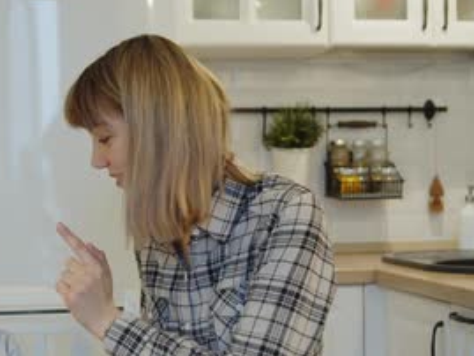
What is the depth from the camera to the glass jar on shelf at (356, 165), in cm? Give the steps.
Edges: (358, 140), (355, 195)
True size parallel to the image plane ≈ 18.5 cm
Size in the image = √((358 − 355)² + (195 − 140)²) = 55 px
Focal length ≈ 1070 px
Distance = focal length × true size ÷ size in the image = 1070 × 18.5 ÷ 55 = 359.9 cm
